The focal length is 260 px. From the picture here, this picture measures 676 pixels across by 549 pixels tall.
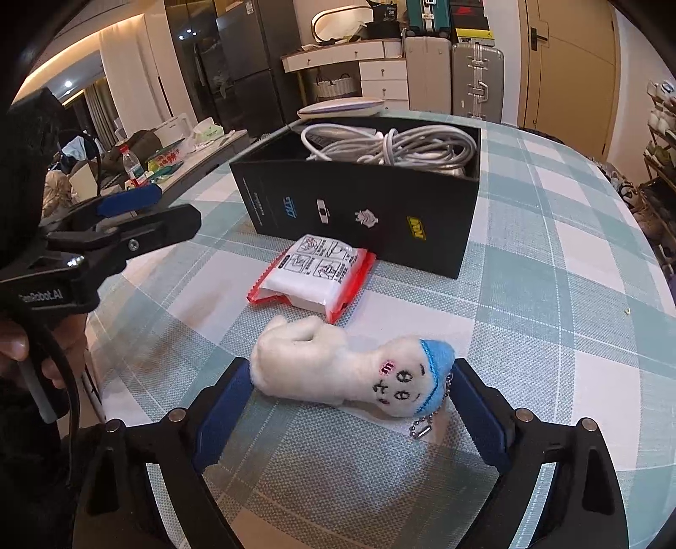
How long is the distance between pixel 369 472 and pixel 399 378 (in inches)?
2.04

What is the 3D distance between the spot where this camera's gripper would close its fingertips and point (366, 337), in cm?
2.3

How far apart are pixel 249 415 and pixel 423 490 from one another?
9.8 centimetres

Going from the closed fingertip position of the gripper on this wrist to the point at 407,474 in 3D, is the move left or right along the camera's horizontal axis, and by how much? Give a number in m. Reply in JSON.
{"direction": "right", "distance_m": 0.026}

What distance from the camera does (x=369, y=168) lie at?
0.13 m

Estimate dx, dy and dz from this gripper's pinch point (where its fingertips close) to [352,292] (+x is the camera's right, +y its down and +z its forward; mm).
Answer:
(0, -36, 23)

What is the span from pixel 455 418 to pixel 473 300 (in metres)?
0.08

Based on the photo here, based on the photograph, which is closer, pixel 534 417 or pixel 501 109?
pixel 534 417

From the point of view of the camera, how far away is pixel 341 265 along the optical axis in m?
0.15

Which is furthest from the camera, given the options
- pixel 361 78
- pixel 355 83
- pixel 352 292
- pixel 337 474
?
pixel 355 83

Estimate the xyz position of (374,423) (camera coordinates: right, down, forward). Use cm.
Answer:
(1.2, 6.5, 11.6)

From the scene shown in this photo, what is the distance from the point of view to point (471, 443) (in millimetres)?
102

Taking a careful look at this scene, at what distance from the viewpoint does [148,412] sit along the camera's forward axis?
4.90 inches

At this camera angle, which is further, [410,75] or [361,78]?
[361,78]

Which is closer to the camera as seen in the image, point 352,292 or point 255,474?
point 255,474

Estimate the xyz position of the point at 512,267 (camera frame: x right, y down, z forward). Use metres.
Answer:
(0.121, -0.019, 0.167)

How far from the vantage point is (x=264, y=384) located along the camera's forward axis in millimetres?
109

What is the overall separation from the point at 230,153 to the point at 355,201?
1.06m

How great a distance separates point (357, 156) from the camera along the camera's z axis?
0.18m

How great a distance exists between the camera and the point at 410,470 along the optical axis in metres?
0.10

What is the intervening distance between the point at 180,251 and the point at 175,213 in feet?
0.55

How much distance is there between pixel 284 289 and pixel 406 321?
0.246ft

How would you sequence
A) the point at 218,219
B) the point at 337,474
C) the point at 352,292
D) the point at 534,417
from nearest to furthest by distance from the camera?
the point at 534,417 < the point at 337,474 < the point at 352,292 < the point at 218,219

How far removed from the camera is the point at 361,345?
14.6 centimetres

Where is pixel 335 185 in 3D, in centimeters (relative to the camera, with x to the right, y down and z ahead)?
(-0.9, -6.6, 15.1)

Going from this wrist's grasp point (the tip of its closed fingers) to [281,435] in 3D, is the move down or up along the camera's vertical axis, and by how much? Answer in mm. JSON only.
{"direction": "down", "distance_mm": 38}

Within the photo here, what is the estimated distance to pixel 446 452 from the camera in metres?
0.10
